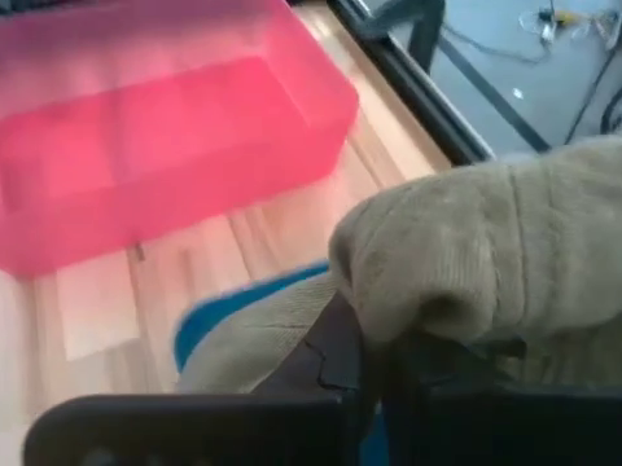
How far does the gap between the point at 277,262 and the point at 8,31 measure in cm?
26.7

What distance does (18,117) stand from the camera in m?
0.350

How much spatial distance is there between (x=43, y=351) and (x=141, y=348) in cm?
5.6

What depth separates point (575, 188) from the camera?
0.093 meters

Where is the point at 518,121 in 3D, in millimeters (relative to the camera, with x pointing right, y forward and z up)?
(837, 1657, 451)

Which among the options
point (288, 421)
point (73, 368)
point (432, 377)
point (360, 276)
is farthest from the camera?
point (73, 368)

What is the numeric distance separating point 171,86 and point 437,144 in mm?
239

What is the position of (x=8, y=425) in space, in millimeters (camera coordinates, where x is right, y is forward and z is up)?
(-160, 223, -102)

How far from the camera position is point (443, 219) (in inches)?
3.46

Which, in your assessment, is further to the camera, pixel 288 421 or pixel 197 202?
pixel 197 202

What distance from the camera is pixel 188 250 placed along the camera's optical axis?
0.286 meters

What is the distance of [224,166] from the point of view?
0.872 feet

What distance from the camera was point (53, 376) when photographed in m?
0.238

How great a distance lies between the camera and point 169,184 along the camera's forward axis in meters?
0.257

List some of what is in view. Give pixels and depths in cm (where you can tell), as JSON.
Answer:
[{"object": "tan hat", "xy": [560, 221], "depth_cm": 9.1}, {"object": "blue bin", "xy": [200, 322]}, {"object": "red bin", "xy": [134, 130], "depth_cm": 34.7}]

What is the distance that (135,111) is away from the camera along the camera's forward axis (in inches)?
14.12

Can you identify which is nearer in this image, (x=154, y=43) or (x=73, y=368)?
(x=73, y=368)

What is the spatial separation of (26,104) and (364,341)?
0.388m
